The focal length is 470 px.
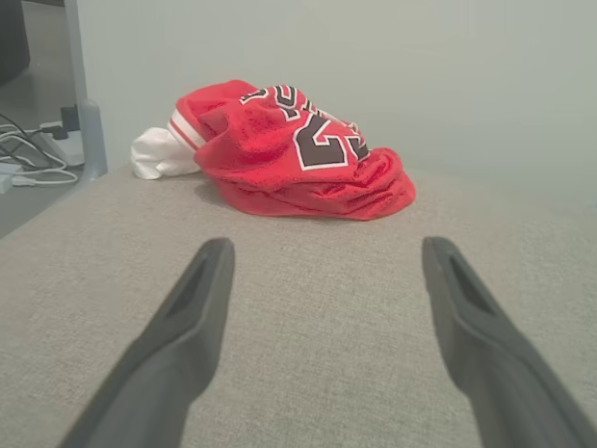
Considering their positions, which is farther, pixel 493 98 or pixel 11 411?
pixel 493 98

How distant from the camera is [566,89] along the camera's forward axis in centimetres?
68.5

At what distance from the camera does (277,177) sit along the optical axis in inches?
14.51

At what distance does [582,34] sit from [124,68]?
759 millimetres

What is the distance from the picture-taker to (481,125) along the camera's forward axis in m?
0.75

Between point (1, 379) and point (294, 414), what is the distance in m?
0.15

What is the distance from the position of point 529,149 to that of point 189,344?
785 millimetres

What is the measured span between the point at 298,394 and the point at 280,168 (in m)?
0.17

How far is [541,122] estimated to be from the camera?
72.1cm

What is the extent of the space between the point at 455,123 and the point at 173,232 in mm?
552

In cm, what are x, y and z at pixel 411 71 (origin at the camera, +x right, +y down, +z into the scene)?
(17.9, -24.0, 73.6)

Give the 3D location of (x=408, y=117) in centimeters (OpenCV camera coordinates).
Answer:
(18.2, -17.6, 77.5)

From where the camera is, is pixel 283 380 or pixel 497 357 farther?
pixel 283 380

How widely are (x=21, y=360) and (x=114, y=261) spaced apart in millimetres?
86

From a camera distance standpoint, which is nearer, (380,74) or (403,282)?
(403,282)

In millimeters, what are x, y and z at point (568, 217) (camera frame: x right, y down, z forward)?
(260, -5, 445)

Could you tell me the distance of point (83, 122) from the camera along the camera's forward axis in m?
0.94

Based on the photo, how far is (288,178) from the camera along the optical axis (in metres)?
0.37

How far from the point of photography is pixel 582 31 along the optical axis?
0.64 m

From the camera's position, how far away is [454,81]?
0.73 meters

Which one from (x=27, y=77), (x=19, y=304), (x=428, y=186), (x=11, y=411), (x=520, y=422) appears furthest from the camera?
(x=27, y=77)

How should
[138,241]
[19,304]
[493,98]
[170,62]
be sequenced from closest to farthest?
1. [19,304]
2. [138,241]
3. [493,98]
4. [170,62]

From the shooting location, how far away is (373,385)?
26.0cm
